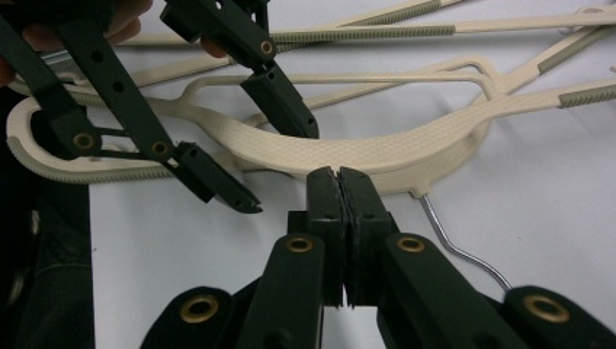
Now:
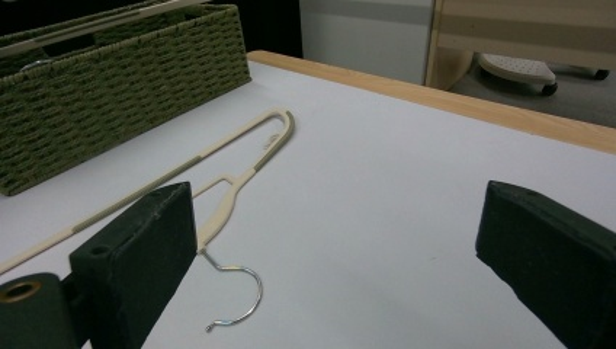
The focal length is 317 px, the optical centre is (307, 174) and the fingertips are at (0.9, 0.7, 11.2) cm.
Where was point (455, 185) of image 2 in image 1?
out of view
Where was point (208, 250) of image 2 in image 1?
[431, 193]
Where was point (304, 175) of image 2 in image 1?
out of view
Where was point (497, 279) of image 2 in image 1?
out of view
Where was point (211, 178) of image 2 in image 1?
[454, 55]
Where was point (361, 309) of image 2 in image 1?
out of view
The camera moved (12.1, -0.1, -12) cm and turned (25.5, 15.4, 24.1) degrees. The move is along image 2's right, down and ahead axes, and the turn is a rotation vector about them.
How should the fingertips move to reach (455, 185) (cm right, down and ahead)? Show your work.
Match in image 1: out of view, so can't triangulate
Estimated depth ~ 30.5 cm
Right of the camera = (x - centre x) * depth / focal length = (455 - 307) * 30.5 / 317 = 14.2 cm
Down from the camera = (y - centre y) * depth / focal length = (185 - 174) * 30.5 / 317 = 1.1 cm
From the fingertips = (right, down, depth) - fingertips = (14.2, 1.1, 30.5) - (0.9, 0.7, 11.2) = (13.3, 0.4, 19.3) cm
Would the fingertips close on that exact spot? no
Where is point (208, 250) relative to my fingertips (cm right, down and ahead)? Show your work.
Match in image 1: (431, 193)
Lens distortion: small
Corrected for the turn = (431, 193) rotated by (-25.5, -15.4, -24.1) degrees = (376, 299)
Disparity in x = 376 - 208 = 168 px
Pixels from centre = 376 - 307 = 69 px
Depth = (focal length * move right - pixels from centre * move ahead) / disparity = (317 * 12.1 - 69 * (-12)) / 168 = (3835.7 - (-828)) / 168 = 4663.7 / 168 = 27.8 cm
Right of the camera = (x - centre x) * depth / focal length = (208 - 307) * 27.8 / 317 = -8.7 cm
Down from the camera = (y - centre y) * depth / focal length = (250 - 174) * 27.8 / 317 = 6.7 cm
From the fingertips = (right, down, depth) - fingertips = (-8.7, 6.7, 27.8) - (0.9, 0.7, 11.2) = (-9.6, 6.0, 16.6) cm
Would the fingertips close on that exact spot? no
